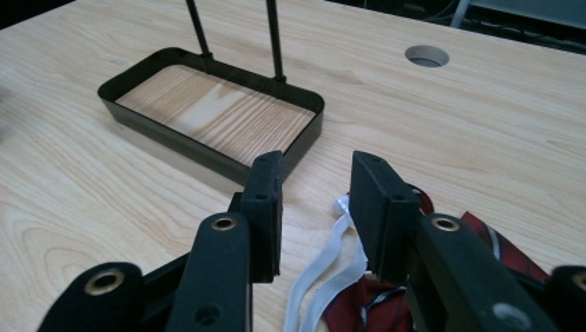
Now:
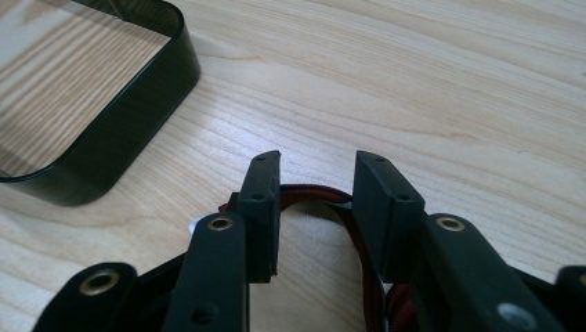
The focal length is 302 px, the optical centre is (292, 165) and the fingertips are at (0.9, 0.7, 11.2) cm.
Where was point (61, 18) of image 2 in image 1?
[240, 96]
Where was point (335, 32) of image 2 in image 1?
[397, 111]
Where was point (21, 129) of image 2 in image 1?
[232, 150]
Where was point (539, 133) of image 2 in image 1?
[523, 170]
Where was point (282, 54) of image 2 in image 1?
[368, 122]
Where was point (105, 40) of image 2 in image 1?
[268, 108]
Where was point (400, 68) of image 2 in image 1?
[438, 132]
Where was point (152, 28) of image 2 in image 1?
[296, 104]
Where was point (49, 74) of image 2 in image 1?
[240, 124]
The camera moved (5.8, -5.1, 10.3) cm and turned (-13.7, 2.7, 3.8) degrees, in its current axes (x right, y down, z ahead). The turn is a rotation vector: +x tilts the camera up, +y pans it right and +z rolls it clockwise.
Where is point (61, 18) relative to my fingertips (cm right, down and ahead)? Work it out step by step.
In image 1: (240, 96)
Lens distortion: small
With the camera's turn undone = (240, 96) rotated by (13.7, -2.7, -3.8) degrees = (212, 17)
Parallax in x = 212 - 61 = 151 px
Pixels from centre = 212 - 292 = -80 px
Depth = (focal length * move right - pixels from centre * move ahead) / parallax = (302 * 5.8 - (-80) * 10.3) / 151 = (1751.6 - (-824)) / 151 = 2575.6 / 151 = 17.1 cm
Right of the camera ≈ -13.3 cm
Down from the camera ≈ -8.4 cm
From the fingertips = (right, down, depth) - fingertips = (-13.3, -8.4, 17.1) - (0.9, 0.7, 11.2) = (-14.2, -9.1, 5.9) cm
Between the fingers? no
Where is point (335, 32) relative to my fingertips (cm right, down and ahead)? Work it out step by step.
In image 1: (397, 111)
Lens distortion: small
With the camera's turn undone = (397, 111) rotated by (13.7, -2.7, -3.8) degrees = (382, 26)
Parallax in x = 382 - 335 = 47 px
Pixels from centre = 382 - 292 = 90 px
Depth = (focal length * move right - pixels from centre * move ahead) / parallax = (302 * 5.8 - 90 * 10.3) / 47 = (1751.6 - 927) / 47 = 824.6 / 47 = 17.5 cm
Right of the camera = (x - centre x) * depth / focal length = (335 - 292) * 17.5 / 302 = 2.5 cm
Down from the camera = (y - centre y) * depth / focal length = (32 - 165) * 17.5 / 302 = -7.7 cm
From the fingertips = (right, down, depth) - fingertips = (2.5, -7.7, 17.5) - (0.9, 0.7, 11.2) = (1.6, -8.4, 6.3) cm
Between the fingers? no
